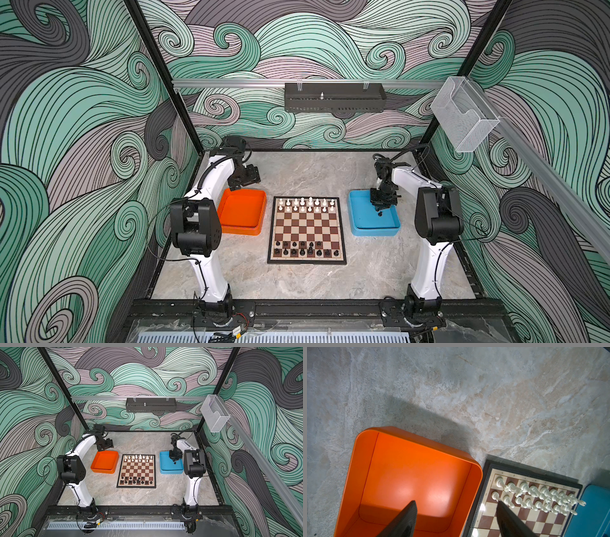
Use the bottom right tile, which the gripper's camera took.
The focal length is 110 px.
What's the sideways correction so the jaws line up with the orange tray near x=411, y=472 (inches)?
3.3 inches left.
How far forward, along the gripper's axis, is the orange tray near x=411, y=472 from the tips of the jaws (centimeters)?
10.2 centimeters.
